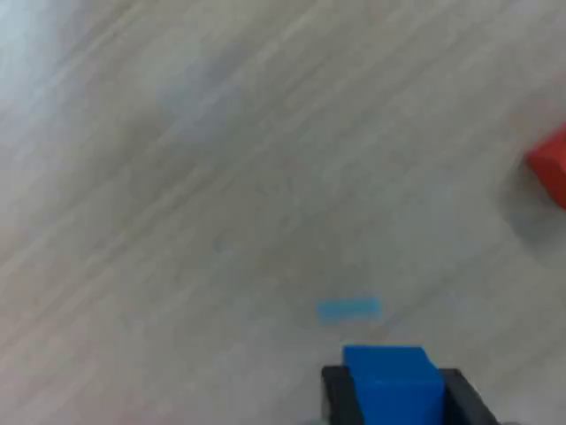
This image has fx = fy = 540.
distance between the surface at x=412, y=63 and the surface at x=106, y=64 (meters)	0.102
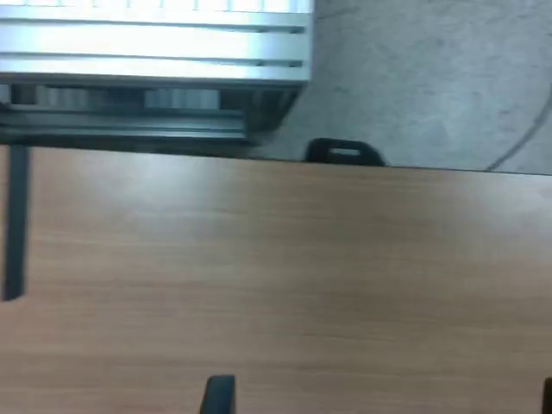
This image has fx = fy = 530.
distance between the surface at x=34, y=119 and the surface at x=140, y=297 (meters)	0.675
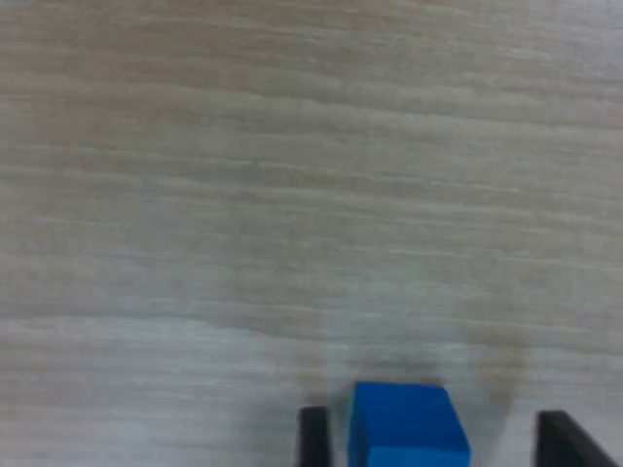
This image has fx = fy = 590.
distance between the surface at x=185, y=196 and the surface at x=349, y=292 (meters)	0.048
